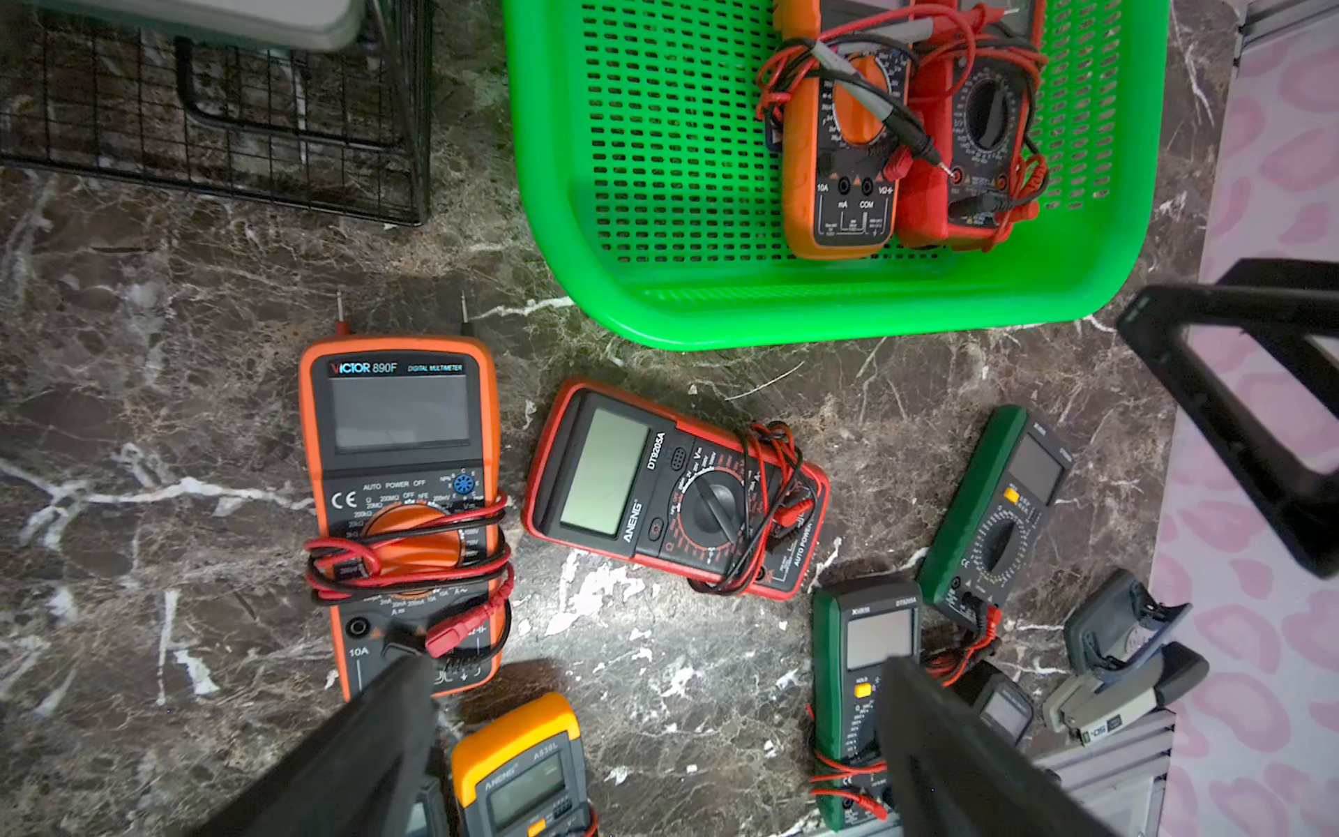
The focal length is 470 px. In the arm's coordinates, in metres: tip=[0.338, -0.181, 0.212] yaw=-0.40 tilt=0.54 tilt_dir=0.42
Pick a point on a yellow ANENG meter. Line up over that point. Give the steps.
Yellow ANENG meter: pixel (522, 762)
Where the gripper would land: (537, 492)
Offset right in the picture: about -0.011 m
Offset up in the picture: about -0.137 m
Picture right, in the arm's axes = (cos(yaw), sin(yaw)) = (cos(-0.40), sin(-0.40)) = (0.921, -0.389)
Picture up, in the arm's axes = (-sin(yaw), cos(yaw)) = (0.389, 0.921)
Move = offset right * picture right + offset up * picture up = -0.011 * (0.921, -0.389) + (-0.137) * (0.389, 0.921) = (-0.063, -0.122) m
New position = tip + move = (0.338, -0.181) + (-0.063, -0.122) = (0.275, -0.303) m
Length of the move = sqrt((-0.063)^2 + (-0.122)^2) = 0.137 m
Lined up to begin with (within 0.02 m)? 0.137 >= 0.02, so no
